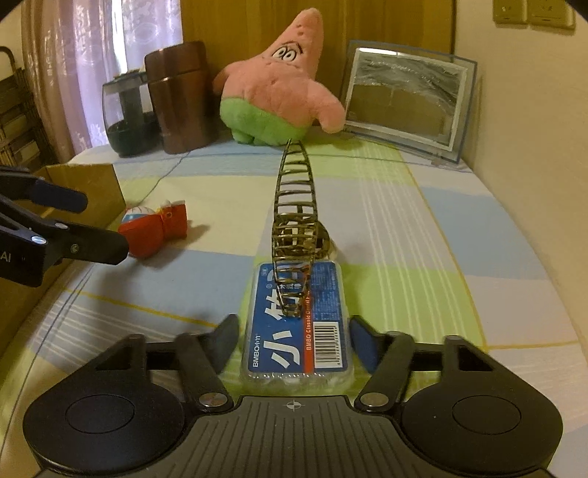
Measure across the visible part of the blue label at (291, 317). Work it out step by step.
Actual size ≈ 4.8 cm
Opposite edges: (252, 319), (342, 316)
Size in pixels = √((342 − 252)² + (319 − 316)²) = 90 px
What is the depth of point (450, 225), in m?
0.248
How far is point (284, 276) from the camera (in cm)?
16.1
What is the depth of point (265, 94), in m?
0.331
